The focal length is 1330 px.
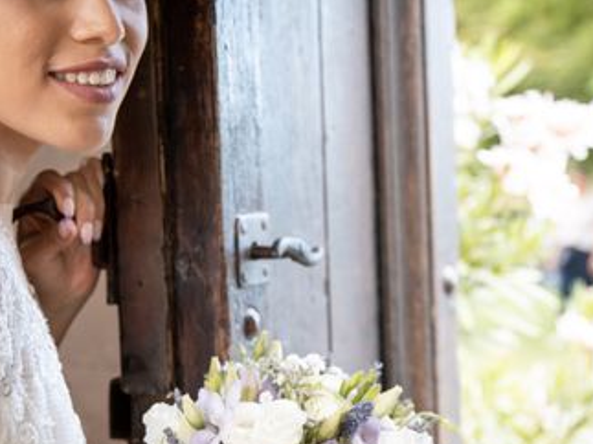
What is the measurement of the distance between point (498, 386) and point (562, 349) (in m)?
0.42

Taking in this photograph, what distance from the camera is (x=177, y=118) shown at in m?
2.30

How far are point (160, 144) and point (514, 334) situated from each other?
2260 millimetres

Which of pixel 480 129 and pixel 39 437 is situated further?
pixel 480 129

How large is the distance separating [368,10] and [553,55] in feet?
36.4

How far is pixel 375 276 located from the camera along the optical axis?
2.91 meters

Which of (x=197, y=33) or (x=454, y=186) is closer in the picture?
(x=197, y=33)

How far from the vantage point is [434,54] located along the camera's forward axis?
298 cm

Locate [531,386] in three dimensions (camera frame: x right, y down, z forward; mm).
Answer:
(782, 547, 4364)

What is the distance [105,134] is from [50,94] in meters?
0.10

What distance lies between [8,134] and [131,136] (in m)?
0.36

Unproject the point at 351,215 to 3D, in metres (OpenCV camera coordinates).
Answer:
(0.12, -0.01, 2.79)

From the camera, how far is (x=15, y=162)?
2056mm

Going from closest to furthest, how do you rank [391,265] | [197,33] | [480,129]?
[197,33] < [391,265] < [480,129]

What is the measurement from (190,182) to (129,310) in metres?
0.26

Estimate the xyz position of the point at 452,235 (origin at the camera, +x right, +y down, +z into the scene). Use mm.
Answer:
(364, 32, 3092)

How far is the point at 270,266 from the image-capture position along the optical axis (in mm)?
2467

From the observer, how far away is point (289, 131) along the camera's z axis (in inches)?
99.5

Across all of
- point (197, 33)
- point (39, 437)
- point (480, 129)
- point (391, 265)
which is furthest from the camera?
point (480, 129)

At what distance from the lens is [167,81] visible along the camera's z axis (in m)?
2.31

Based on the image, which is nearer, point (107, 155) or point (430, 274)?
point (107, 155)

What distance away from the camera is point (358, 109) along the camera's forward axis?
2830mm

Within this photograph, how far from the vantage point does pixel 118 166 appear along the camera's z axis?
2365mm
